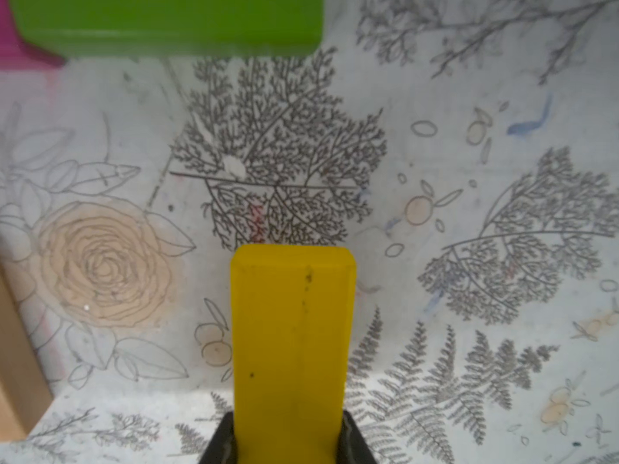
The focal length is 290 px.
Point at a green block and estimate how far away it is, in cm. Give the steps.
Position in the image: (74, 28)
Edges: (18, 28), (322, 28)
Size in the image = 322 − 18 = 304 px
Real size ≈ 6.0 cm
Depth = focal length × real size / size in the image = 290 × 6.0 / 304 = 5.7 cm
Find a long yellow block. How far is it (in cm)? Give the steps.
Position in the image: (277, 428)
Edges: (235, 383), (344, 383)
Size in the image = 344 − 235 = 109 px
Real size ≈ 2.8 cm
Depth = focal length × real size / size in the image = 290 × 2.8 / 109 = 7.4 cm
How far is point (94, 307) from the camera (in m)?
0.093
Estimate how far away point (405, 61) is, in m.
0.078
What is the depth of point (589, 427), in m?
0.141
